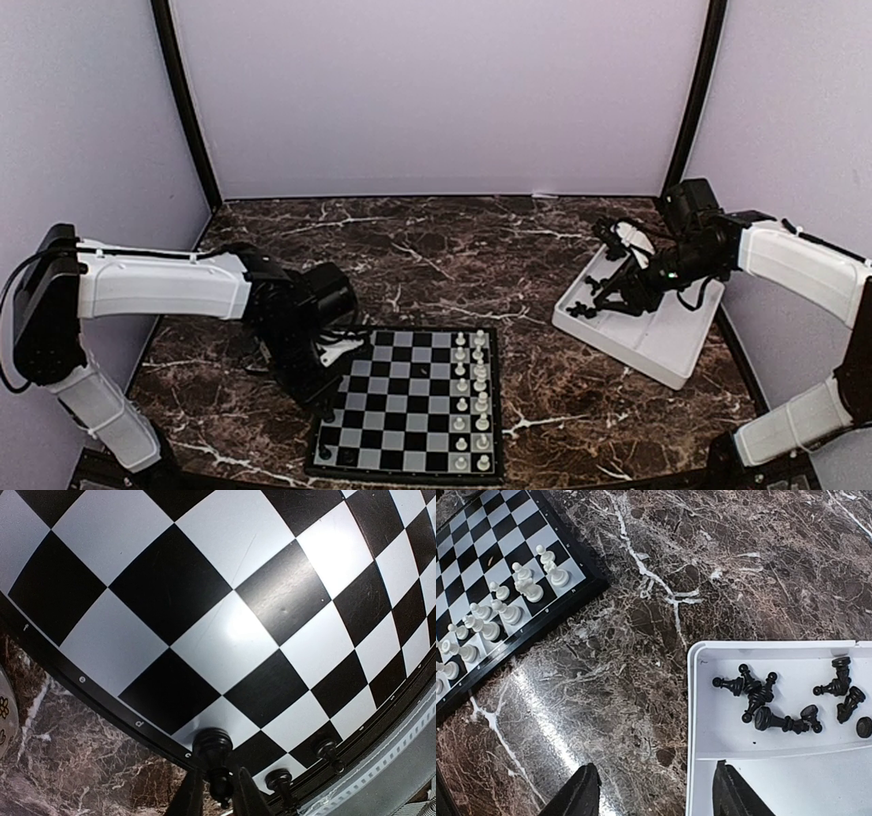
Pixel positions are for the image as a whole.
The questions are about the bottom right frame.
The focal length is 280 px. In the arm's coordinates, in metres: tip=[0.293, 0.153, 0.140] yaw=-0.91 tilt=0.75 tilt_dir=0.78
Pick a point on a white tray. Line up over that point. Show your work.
White tray: pixel (769, 649)
Going straight down, the gripper lands at: (673, 747)
Offset right in the image ≈ 0.072 m
Offset up in the image ≈ 0.070 m
Image right, in the arm's axes = (cos(yaw), sin(yaw)) = (cos(-0.91), sin(-0.91)) = (0.614, -0.790)
Image up, in the arm's axes = (-sin(yaw), cos(yaw)) = (0.790, 0.614)
Move = offset right * image right + offset up * image up = 0.072 * (0.614, -0.790) + 0.070 * (0.790, 0.614) = (0.100, -0.014) m
New position = tip + move = (0.293, 0.153) + (0.100, -0.014) = (0.393, 0.139) m
Length of the move = sqrt(0.100^2 + (-0.014)^2) = 0.101 m
Lined up to begin with (within 0.02 m)? 0.101 >= 0.02, so no
